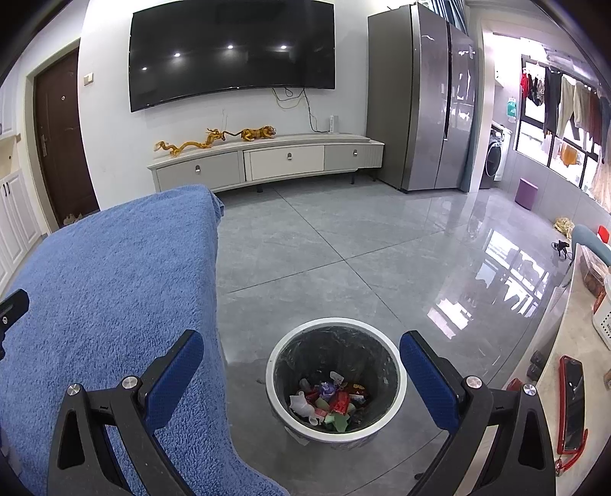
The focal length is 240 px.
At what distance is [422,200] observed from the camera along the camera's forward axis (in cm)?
169.7

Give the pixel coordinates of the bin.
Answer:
(336, 381)

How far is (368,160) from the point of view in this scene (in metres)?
1.782

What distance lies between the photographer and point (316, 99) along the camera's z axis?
1.570 meters

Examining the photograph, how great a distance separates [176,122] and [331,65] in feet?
4.141

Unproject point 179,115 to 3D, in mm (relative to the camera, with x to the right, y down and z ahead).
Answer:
(-869, -1071, 1242)

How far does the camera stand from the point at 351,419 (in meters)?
0.441

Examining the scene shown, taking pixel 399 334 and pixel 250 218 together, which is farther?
pixel 250 218

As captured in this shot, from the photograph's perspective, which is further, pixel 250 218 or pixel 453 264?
pixel 250 218

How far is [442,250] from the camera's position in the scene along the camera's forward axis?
3.743 ft

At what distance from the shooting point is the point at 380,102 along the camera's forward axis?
5.166 feet

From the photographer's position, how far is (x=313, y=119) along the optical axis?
166.8 cm

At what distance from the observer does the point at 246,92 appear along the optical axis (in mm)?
1339

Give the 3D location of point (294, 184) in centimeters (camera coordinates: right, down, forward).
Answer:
(-5.7, -67.4, 185.2)

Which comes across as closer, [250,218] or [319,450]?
[319,450]

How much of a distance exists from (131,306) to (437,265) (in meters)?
1.197

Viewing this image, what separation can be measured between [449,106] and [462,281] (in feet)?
5.085

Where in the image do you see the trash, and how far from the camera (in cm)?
(330, 401), 45.1 cm

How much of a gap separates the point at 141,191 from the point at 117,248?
1.554 metres
